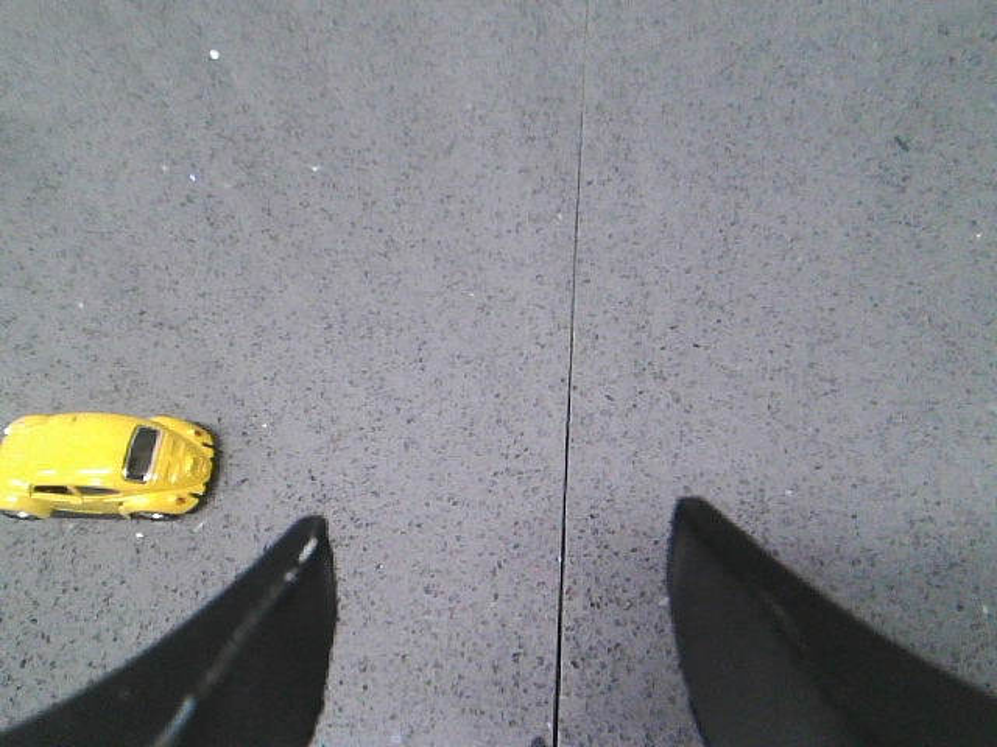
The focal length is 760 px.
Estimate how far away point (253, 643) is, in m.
0.080
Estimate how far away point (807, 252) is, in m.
0.382
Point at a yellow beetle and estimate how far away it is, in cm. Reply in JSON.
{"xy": [78, 462], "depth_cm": 33.8}
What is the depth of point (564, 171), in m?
0.426
